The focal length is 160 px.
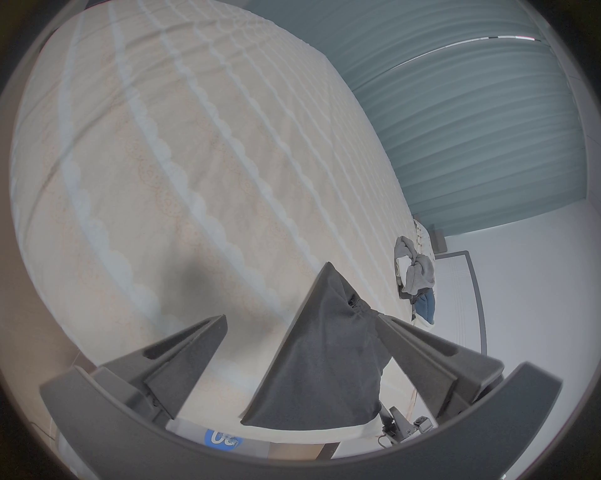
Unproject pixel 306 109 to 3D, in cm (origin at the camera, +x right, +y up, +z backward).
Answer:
(1.6, 28.2, -29.0)

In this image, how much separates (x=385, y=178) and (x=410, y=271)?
45.1 cm

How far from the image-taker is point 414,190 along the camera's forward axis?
4.316 feet

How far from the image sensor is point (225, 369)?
10.6cm

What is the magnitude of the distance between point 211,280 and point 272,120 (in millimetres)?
231

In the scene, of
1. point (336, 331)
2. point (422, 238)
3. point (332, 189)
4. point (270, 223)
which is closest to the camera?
point (270, 223)

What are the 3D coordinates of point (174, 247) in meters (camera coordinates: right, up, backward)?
(-0.093, -0.005, -0.103)

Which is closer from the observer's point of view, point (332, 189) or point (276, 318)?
point (276, 318)

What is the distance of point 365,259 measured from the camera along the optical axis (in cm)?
32.7

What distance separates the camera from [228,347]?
0.373 feet

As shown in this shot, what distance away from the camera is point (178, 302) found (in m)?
0.10

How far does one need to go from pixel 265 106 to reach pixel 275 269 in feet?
0.80

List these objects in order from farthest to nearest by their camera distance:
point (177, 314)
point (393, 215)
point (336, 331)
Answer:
point (393, 215) → point (336, 331) → point (177, 314)

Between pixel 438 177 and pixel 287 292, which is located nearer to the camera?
pixel 287 292

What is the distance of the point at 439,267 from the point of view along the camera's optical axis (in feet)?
3.83

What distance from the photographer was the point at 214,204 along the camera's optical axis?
133 millimetres

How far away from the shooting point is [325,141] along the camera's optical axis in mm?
309

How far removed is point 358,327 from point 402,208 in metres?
0.91

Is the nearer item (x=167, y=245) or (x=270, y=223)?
(x=167, y=245)

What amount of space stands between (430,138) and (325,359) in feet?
5.43

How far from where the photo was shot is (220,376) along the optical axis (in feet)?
0.33

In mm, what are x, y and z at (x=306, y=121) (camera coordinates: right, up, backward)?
(14, 233, -275)

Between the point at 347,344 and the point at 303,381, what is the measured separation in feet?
0.29
